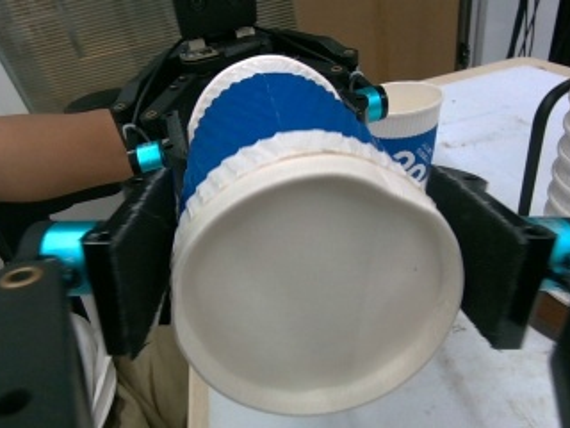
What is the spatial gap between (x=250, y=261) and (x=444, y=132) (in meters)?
0.455

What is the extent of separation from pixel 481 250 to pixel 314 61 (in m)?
0.142

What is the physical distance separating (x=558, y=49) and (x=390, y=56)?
2.437ft

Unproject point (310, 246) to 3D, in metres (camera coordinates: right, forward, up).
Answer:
(0.005, 0.071, -0.006)

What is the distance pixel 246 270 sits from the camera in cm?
7.3

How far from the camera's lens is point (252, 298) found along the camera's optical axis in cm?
7.6

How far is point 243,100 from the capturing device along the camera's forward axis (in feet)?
0.357

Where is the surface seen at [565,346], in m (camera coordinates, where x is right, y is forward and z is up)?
(0.050, 0.071, -0.024)

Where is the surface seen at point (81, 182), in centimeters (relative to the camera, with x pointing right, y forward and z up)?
(-20.4, 37.7, 3.1)

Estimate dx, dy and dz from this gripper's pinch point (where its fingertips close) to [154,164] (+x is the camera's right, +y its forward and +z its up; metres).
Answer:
(-0.053, 0.028, 0.024)

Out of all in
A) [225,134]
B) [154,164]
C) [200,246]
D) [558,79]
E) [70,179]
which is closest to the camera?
[200,246]

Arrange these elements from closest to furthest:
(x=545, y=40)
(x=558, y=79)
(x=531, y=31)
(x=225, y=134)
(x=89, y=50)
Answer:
1. (x=225, y=134)
2. (x=558, y=79)
3. (x=531, y=31)
4. (x=545, y=40)
5. (x=89, y=50)

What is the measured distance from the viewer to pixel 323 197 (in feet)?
0.218

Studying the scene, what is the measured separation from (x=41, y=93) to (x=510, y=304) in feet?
8.397

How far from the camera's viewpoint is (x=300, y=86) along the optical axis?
113 millimetres

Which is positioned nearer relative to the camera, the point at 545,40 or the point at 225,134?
the point at 225,134

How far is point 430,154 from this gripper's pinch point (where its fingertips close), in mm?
276

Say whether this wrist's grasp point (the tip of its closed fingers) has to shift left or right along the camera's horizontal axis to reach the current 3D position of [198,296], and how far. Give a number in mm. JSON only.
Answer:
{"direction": "left", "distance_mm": 21}

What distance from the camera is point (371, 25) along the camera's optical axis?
1824mm

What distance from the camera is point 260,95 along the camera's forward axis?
4.22 inches

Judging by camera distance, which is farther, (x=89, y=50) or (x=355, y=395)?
(x=89, y=50)

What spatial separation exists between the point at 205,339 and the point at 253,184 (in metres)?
0.037

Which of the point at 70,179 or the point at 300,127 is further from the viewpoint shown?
the point at 70,179

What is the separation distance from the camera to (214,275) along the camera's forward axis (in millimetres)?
72

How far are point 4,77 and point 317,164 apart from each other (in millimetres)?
2370

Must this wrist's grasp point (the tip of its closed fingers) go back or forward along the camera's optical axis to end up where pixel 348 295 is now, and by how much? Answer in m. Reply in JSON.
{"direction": "back", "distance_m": 0.036}

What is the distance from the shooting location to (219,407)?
23.2cm
